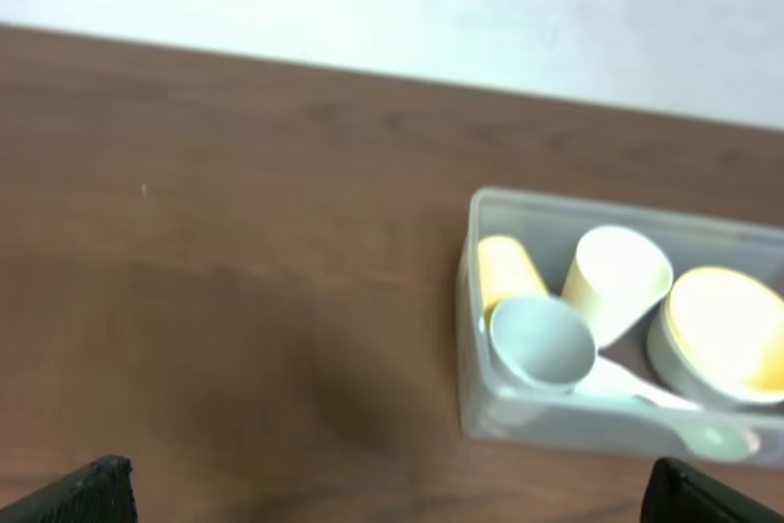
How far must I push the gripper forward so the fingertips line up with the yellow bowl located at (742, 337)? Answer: 30.5cm
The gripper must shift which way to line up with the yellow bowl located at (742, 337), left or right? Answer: Right
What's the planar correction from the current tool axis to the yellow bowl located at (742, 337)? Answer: Right 29.5cm and down 14.9cm
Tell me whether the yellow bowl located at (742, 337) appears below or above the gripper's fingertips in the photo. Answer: Above
